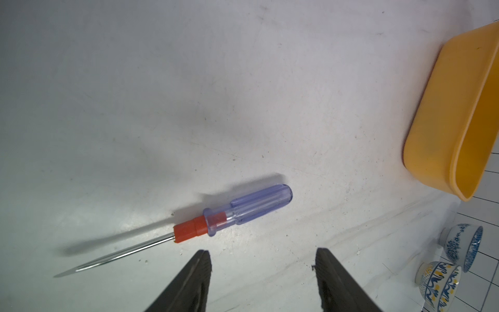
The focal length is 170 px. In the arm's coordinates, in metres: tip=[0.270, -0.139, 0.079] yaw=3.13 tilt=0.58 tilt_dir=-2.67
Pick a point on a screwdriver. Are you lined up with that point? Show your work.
Screwdriver: at (186, 229)
Going straight down, the gripper lands at: (222, 210)
Error right in the picture ≈ -0.028 m
Error up in the picture ≈ -0.006 m
Picture right, in the arm's axes = (cos(yaw), sin(yaw)) = (cos(3.13), sin(3.13)) = (-1.000, 0.012)
Picture up, in the arm's axes = (-sin(yaw), cos(yaw)) = (-0.012, -1.000)
Move = error right × picture right + error up × picture up = -0.028 × (-1.000, 0.012) + (-0.006) × (-0.012, -1.000) = (0.028, 0.006) m
Target = tip + move = (0.270, -0.139) + (0.028, 0.006) = (0.298, -0.133) m
Distance to move = √(0.028² + 0.006²) = 0.029 m
Lined up (within 0.02 m)? 0.029 ≥ 0.02, so no
